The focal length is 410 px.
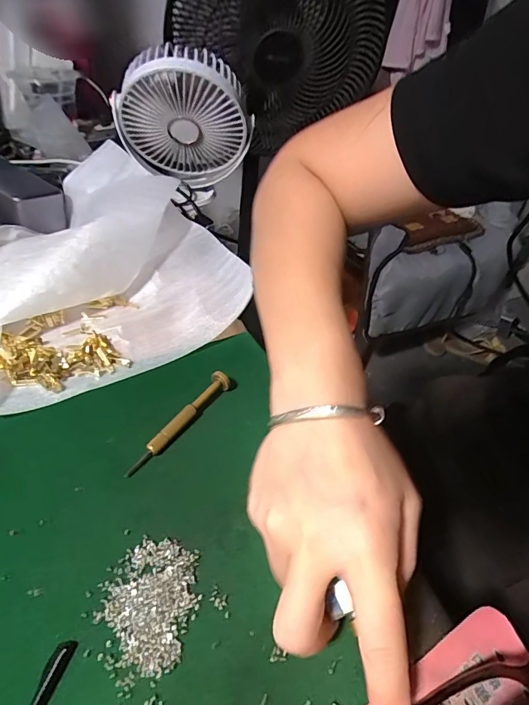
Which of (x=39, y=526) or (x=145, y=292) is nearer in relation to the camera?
(x=39, y=526)

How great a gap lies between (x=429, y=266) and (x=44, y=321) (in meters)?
1.04

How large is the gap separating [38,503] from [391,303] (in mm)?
1065

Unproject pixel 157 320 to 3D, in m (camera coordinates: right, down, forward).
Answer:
(-0.094, -0.028, 0.355)

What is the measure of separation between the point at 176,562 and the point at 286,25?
0.90 metres

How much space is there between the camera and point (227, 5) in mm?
721

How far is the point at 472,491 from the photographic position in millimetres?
320

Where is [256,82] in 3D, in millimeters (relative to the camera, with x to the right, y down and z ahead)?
(-17, -530, 798)

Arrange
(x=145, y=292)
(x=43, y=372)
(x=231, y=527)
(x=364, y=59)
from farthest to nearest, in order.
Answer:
1. (x=364, y=59)
2. (x=145, y=292)
3. (x=43, y=372)
4. (x=231, y=527)

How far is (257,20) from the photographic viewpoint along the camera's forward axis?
0.72 m

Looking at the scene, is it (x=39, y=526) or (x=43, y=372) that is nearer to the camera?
(x=39, y=526)

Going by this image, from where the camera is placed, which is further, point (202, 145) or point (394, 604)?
point (202, 145)

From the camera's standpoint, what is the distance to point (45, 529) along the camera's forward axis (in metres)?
0.23

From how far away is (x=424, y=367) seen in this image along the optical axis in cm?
149.2

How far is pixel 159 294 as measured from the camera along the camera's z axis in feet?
1.24

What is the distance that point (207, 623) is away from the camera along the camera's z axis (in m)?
0.20

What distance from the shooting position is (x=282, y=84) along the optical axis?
824 millimetres

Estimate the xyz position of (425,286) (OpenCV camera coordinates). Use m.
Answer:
(0.460, -0.189, 1.164)

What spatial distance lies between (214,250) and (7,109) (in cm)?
47.8

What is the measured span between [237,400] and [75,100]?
584 millimetres

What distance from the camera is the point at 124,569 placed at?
21.3cm

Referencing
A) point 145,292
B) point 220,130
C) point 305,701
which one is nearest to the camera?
point 305,701

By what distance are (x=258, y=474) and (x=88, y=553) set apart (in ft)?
0.34
